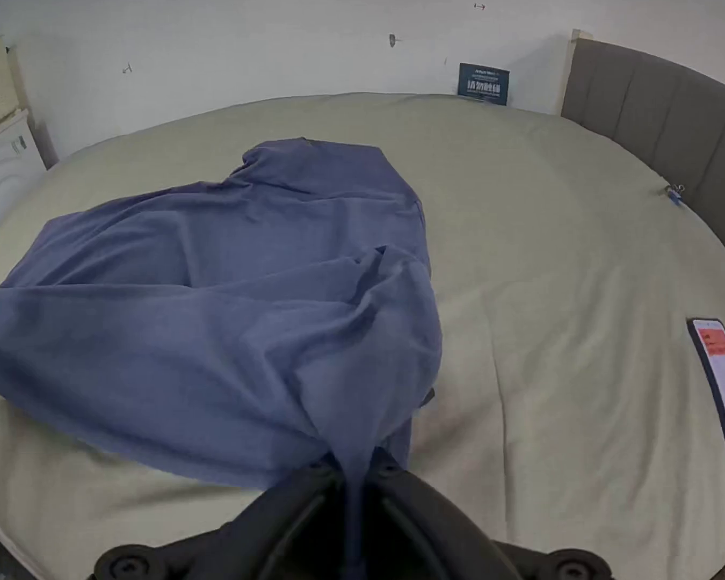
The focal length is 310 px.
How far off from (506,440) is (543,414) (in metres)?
0.033

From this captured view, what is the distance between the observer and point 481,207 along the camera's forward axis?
0.316 m

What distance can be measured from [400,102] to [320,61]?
36.4cm

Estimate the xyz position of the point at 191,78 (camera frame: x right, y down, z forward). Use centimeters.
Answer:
(-59.6, -76.8, 81.2)

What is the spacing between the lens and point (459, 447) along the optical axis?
15.3 centimetres

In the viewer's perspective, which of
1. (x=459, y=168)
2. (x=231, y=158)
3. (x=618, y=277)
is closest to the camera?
(x=618, y=277)

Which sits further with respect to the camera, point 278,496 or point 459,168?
point 459,168

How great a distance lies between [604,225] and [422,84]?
83.0 cm

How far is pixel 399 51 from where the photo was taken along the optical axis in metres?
0.789

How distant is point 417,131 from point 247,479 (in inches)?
21.96

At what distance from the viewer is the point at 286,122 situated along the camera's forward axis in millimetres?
583

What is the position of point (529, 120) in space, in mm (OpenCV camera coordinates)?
(427, -446, 640)

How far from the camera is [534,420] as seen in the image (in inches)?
6.32

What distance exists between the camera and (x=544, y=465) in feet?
0.459

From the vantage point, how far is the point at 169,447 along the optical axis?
147mm

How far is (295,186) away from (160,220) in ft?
0.470

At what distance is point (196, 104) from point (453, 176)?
1033mm

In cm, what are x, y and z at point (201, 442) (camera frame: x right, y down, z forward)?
(-9.5, 8.8, 14.8)

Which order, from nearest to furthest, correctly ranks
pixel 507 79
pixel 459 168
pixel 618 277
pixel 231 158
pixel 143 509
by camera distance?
pixel 143 509, pixel 618 277, pixel 459 168, pixel 231 158, pixel 507 79

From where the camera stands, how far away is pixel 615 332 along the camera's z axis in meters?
0.200

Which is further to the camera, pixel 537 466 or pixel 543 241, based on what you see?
pixel 543 241

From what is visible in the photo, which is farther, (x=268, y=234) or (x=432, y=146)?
(x=432, y=146)

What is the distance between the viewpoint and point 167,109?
2.884ft
